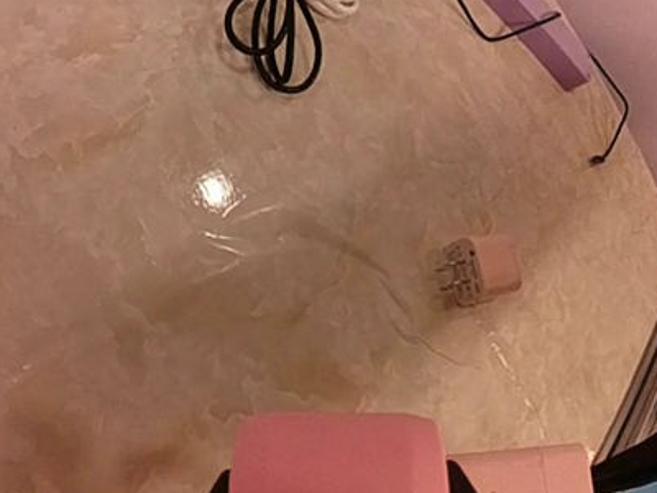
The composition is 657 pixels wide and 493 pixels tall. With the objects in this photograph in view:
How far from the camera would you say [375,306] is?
1.096 feet

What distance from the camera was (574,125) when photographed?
0.56 m

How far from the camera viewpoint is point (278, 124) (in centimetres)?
32.8

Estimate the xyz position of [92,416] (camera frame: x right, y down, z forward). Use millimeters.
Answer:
(-100, 74, 227)

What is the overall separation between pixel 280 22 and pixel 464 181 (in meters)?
0.17

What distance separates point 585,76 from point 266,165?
0.40 meters

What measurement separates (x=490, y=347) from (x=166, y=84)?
0.27 meters

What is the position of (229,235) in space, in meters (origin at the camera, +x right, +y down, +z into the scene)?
(-0.050, -0.005, 0.291)

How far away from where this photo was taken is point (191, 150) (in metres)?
0.29

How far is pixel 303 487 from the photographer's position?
0.08 m

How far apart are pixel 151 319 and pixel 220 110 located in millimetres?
121

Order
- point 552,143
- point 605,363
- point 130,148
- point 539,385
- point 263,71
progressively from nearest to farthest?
point 130,148 → point 263,71 → point 539,385 → point 605,363 → point 552,143

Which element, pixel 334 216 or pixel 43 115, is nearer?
pixel 43 115

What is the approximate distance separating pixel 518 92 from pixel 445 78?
0.10 metres

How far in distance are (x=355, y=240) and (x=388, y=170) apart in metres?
0.06

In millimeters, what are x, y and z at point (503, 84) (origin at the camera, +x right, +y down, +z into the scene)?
(157, -143, 490)

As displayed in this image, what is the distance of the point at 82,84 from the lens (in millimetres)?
262

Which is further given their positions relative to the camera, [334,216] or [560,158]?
[560,158]

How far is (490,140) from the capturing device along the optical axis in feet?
1.48

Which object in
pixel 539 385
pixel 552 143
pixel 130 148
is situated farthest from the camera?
pixel 552 143

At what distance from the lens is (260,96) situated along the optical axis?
326 millimetres

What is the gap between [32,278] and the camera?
0.23 meters
